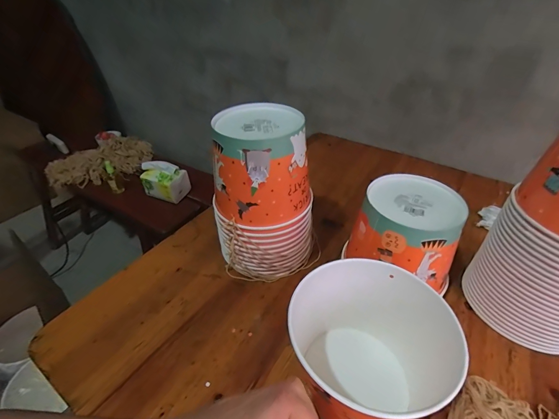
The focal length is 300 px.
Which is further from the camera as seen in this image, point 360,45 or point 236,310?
point 360,45

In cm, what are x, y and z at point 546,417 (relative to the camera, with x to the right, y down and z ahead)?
(29.6, 23.1, 32.7)

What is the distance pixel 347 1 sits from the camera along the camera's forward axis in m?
0.75

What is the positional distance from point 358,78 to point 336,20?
0.526ft

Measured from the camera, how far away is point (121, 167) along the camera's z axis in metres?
1.12

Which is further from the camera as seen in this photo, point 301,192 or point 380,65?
point 380,65

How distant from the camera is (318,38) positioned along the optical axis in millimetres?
843

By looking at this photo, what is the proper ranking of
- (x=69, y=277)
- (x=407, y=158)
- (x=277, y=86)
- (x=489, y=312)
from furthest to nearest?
1. (x=69, y=277)
2. (x=277, y=86)
3. (x=407, y=158)
4. (x=489, y=312)

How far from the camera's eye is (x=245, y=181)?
395mm

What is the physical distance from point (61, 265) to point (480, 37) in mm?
1697

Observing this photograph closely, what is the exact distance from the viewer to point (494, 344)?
0.41 metres

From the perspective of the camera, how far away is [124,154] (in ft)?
3.71

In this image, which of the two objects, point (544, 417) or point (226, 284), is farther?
point (226, 284)

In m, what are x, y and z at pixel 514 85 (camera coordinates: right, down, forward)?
(0.508, -0.269, 0.639)

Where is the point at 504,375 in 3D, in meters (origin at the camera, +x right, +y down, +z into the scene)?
(0.287, 0.211, 0.376)

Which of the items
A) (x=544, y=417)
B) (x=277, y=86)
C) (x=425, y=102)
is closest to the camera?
(x=544, y=417)

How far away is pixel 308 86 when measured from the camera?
92.1 centimetres

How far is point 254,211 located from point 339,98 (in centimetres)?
61.5

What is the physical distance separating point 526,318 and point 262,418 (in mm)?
382

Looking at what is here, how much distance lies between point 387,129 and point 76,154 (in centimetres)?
108.2

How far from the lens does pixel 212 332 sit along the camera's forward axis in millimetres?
425

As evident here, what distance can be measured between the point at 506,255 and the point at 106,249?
156.9cm

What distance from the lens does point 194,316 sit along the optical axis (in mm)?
449
